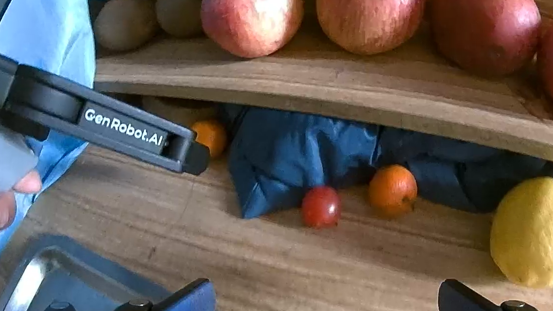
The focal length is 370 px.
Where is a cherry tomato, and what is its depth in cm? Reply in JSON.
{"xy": [321, 206], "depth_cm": 21.1}
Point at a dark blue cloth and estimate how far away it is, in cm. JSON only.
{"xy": [283, 153], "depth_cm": 21.8}
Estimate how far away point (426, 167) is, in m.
0.213
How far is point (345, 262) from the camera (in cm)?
20.7
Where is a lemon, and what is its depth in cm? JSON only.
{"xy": [540, 230], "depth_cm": 15.4}
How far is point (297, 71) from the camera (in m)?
0.211
